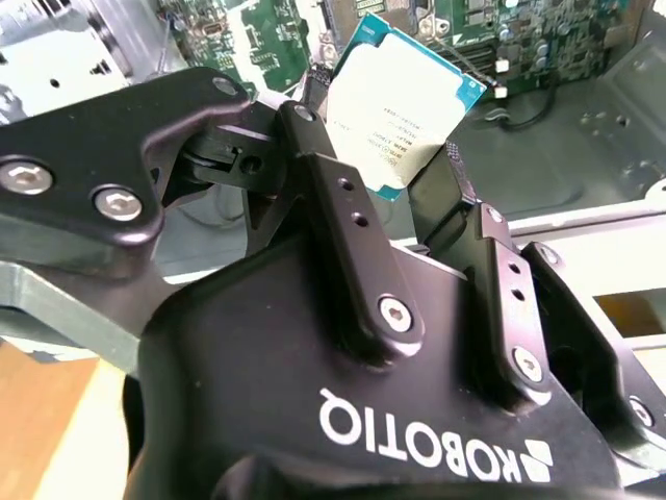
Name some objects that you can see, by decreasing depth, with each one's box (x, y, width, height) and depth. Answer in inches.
black cable: [496, 72, 63, 60], 12.1 in
green circuit board: [160, 0, 150, 92], 11.9 in
green circuit board: [434, 0, 197, 95], 11.6 in

